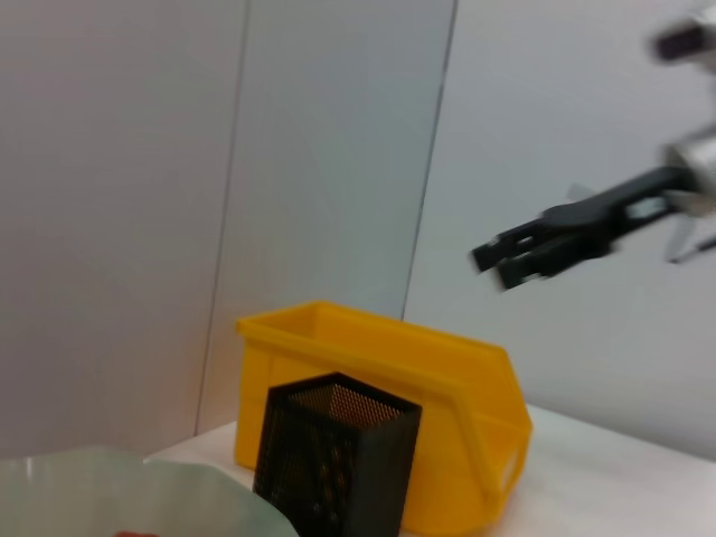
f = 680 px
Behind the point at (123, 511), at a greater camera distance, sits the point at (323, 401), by 66 mm.
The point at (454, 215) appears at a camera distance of 918 mm.
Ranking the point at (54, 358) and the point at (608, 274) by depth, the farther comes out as the point at (608, 274).
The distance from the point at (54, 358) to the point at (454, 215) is 587 mm.
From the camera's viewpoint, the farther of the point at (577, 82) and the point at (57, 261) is the point at (577, 82).
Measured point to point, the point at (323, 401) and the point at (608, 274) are 499 mm apart.
